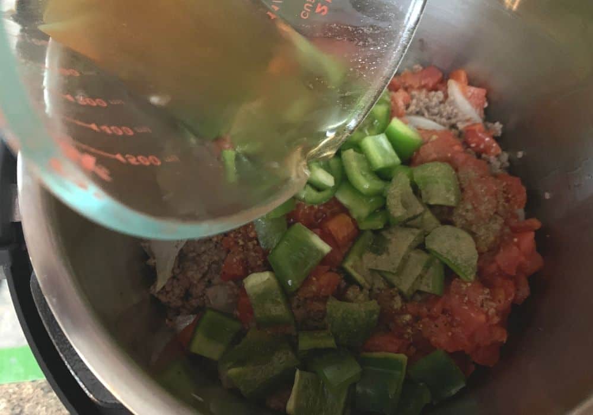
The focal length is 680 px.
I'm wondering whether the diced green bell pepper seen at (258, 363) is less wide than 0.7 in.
Nope.
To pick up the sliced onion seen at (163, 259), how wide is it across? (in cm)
Around 1.4 cm, I'd say.
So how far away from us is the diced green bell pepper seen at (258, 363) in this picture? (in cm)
The diced green bell pepper seen at (258, 363) sits about 30.2 cm away.
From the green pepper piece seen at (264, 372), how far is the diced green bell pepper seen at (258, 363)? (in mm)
Best guess: 5 mm.
